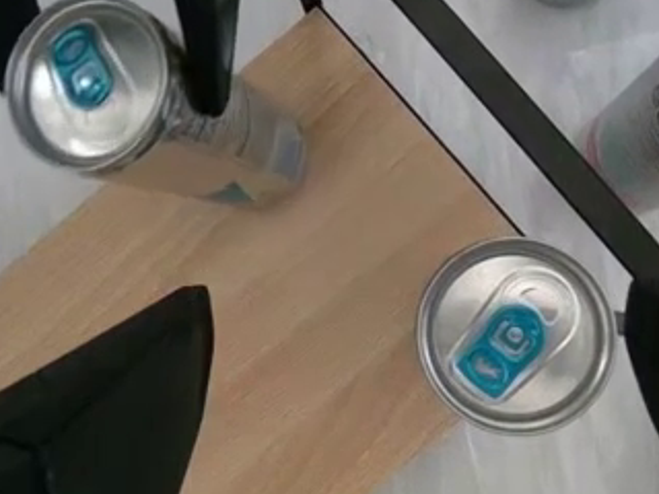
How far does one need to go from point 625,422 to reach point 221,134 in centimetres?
25.3

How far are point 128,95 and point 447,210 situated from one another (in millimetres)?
167

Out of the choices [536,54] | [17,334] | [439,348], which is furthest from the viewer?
[536,54]

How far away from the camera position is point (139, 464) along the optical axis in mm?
78

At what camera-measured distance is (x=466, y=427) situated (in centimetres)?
34.6

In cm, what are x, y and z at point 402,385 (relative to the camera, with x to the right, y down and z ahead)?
(3.3, 6.2, 30.0)

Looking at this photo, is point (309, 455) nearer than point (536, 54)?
Yes

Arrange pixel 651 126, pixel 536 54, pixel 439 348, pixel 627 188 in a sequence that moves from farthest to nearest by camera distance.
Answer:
pixel 536 54 → pixel 627 188 → pixel 651 126 → pixel 439 348

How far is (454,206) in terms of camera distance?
305 millimetres

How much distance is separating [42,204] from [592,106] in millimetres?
311

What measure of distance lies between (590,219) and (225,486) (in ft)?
0.690

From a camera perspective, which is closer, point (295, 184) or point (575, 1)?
point (295, 184)

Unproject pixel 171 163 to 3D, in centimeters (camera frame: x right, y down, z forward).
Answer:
(-4.8, -2.5, 20.3)

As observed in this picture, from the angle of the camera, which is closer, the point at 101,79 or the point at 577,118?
the point at 101,79

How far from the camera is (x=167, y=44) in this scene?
0.598ft

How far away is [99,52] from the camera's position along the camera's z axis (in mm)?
183

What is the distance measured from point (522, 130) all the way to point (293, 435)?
0.184 metres

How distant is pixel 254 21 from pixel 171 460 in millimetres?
330

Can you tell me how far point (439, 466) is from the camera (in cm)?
34.6

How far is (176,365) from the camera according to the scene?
8.7cm

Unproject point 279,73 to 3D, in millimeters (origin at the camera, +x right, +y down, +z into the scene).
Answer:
(-24, -84, 319)

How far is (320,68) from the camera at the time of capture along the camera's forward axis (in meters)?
0.317

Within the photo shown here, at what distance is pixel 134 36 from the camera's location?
18.2cm
